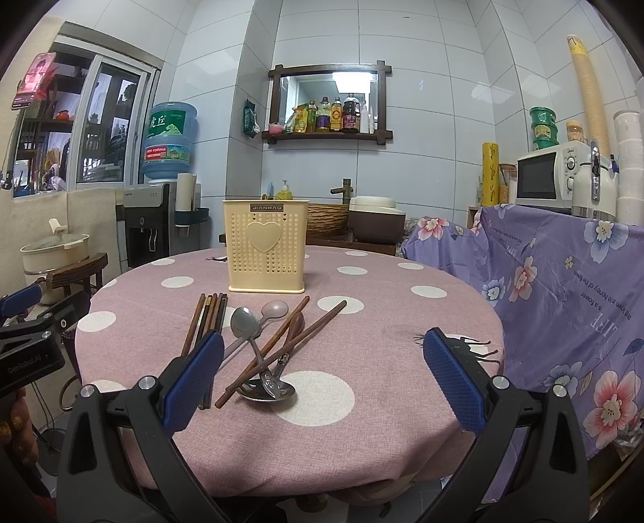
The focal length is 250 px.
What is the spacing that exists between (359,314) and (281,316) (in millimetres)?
110

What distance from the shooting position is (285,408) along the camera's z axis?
16.7 cm

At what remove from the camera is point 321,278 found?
50.6cm

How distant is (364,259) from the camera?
690 mm

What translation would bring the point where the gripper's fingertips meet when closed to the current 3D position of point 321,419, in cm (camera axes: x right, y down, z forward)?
(-0.2, 8.3, 2.8)

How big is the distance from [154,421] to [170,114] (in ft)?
4.12

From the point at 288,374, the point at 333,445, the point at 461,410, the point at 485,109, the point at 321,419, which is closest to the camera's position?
the point at 461,410

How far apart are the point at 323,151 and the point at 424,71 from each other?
864 mm

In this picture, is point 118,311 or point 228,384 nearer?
point 228,384

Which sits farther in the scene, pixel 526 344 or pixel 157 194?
pixel 157 194

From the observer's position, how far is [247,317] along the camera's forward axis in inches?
11.13

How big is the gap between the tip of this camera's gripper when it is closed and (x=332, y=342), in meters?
0.15

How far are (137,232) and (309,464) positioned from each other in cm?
125.0

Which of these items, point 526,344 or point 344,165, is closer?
point 526,344

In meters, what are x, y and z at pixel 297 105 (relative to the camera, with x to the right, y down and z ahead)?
(-0.156, -0.971, 1.338)

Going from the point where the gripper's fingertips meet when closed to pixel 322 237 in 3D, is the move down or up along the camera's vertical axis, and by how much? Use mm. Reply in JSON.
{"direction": "up", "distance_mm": 129}

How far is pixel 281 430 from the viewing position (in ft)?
0.47

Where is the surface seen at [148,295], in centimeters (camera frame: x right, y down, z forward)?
(-30.3, 6.1, 35.0)

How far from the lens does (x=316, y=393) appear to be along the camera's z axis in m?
0.19

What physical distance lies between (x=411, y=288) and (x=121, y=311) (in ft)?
1.68

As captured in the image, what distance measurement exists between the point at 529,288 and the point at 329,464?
79.5 cm

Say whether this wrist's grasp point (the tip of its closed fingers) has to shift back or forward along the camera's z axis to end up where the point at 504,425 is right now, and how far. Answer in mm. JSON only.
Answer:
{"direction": "back", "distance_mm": 87}

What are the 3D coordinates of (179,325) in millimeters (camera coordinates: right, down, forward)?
(-185, 85, 274)

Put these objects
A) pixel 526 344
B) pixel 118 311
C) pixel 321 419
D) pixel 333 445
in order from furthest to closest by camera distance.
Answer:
pixel 526 344 > pixel 118 311 > pixel 321 419 > pixel 333 445

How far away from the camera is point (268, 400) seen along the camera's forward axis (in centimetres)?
16.1

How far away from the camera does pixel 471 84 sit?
1.07 metres

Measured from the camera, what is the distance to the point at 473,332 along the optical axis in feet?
0.93
